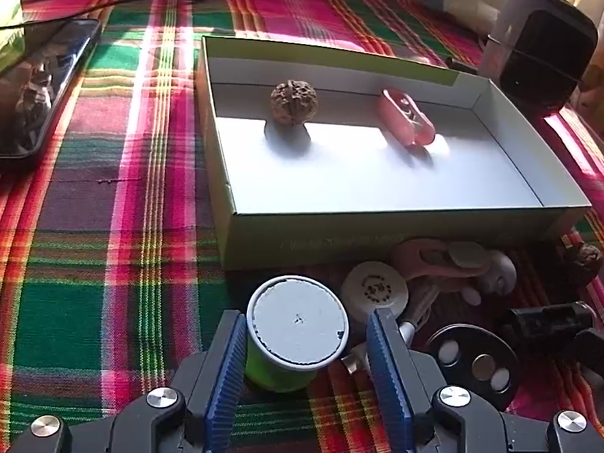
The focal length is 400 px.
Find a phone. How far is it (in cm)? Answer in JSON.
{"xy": [14, 102], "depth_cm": 18.5}
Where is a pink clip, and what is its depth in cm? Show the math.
Pixel: (406, 117)
Opposite edges: (382, 92), (426, 147)
Span in the image = sqrt((426 - 382)^2 + (147 - 92)^2) = 70 px
Real span: about 4.8 cm
Distance = focal length * real span / span in the image = 400 * 4.8 / 70 = 27.4 cm
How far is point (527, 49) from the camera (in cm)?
31.9
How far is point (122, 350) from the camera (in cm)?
13.1
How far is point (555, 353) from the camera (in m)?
0.172
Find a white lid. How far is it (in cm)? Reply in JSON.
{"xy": [297, 336], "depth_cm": 12.1}
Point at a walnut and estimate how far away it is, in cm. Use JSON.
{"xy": [293, 102], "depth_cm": 22.1}
